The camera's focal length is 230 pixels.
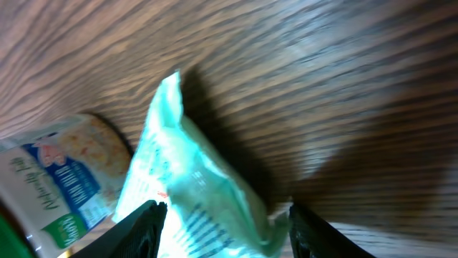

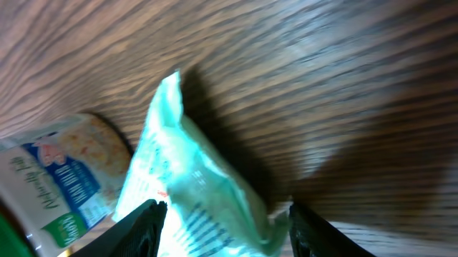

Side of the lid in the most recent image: left.
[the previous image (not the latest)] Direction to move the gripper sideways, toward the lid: left.
